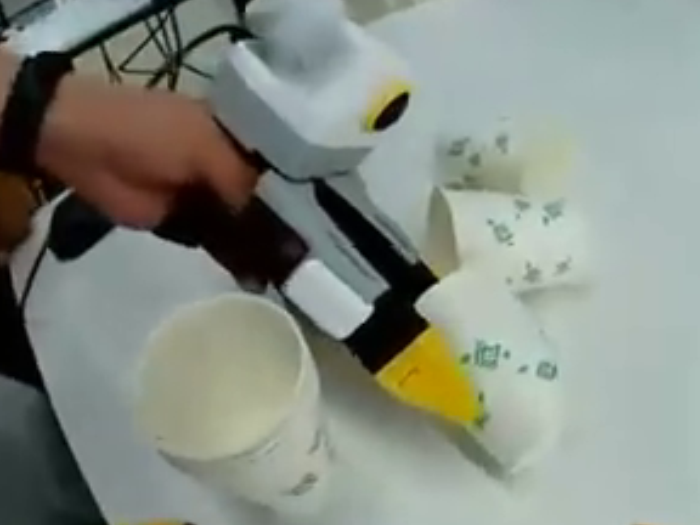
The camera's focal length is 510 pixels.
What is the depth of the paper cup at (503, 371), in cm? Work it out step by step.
True size: about 9.2 cm
Edge pixels: (462, 271), (538, 456)
Apparent size = sqrt((538 - 462)^2 + (456 - 271)^2) = 200 px
Distance from the camera = focal length * true size / apparent size = 510 * 9.2 / 200 = 23.5 cm
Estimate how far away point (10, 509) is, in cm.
21.8
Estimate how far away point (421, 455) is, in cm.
25.6
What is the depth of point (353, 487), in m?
0.247
